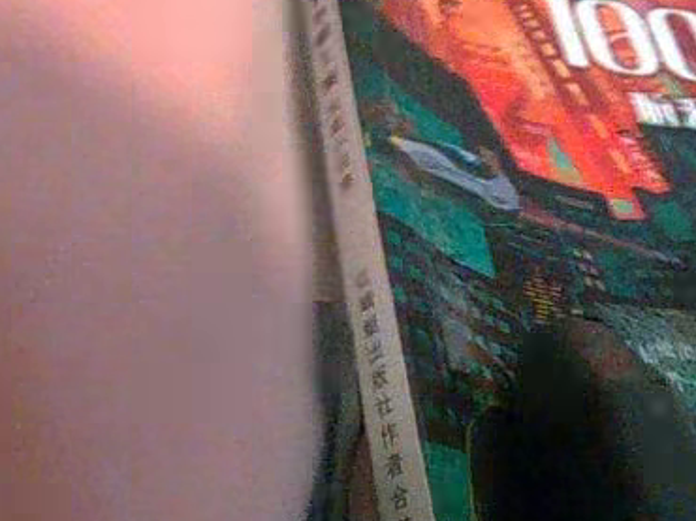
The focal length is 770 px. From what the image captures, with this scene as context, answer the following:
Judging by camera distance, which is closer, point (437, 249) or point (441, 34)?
point (437, 249)

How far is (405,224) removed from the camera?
105mm

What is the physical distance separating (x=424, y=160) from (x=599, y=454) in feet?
0.198

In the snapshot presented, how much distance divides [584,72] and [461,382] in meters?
0.080

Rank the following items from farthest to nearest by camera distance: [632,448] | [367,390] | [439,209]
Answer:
[439,209] > [367,390] > [632,448]

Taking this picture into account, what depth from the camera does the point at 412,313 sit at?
9.4cm

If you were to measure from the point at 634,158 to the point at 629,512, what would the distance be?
0.296ft

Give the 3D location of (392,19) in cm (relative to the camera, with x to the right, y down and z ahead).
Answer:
(0.8, -4.2, 13.3)

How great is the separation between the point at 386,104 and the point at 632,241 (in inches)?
1.86

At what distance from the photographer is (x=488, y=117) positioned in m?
0.130

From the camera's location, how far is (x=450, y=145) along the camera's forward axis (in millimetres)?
122

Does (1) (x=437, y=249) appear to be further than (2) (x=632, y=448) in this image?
Yes

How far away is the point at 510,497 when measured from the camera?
80 mm

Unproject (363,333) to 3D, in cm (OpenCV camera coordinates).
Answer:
(0.2, 0.9, 9.2)

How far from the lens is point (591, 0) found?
0.510 ft

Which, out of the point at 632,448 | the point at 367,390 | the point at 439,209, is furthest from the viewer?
the point at 439,209

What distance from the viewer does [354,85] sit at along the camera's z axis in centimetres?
11.8

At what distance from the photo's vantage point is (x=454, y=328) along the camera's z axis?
0.320 ft

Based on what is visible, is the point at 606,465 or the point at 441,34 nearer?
the point at 606,465

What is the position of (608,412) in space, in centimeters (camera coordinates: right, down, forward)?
(2.4, 1.4, 6.8)

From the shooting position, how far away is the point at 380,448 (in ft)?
0.274

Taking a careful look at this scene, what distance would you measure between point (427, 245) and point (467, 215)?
12 mm

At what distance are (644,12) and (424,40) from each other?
0.056 metres
